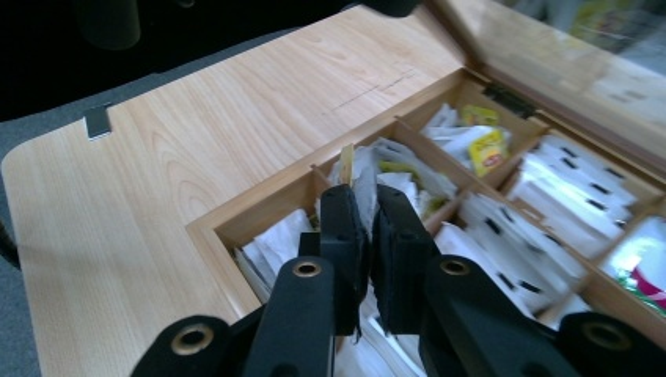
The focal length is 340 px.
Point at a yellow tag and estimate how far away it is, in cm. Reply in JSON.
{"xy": [489, 153], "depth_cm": 23.4}
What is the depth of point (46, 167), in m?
0.31
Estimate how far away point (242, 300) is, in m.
0.16
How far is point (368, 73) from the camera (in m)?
0.38
